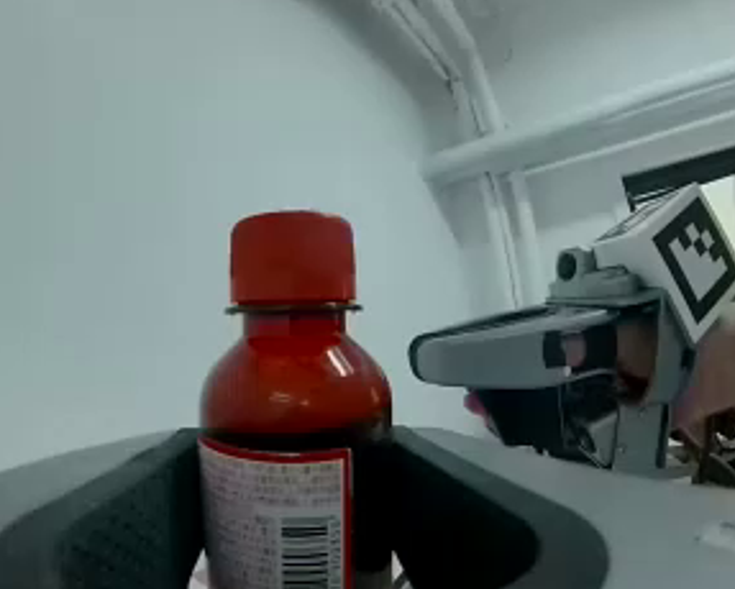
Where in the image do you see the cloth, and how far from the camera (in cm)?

I'd need a view that shows the cloth, and this one doesn't.

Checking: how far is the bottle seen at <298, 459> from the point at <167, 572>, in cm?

5.0 cm

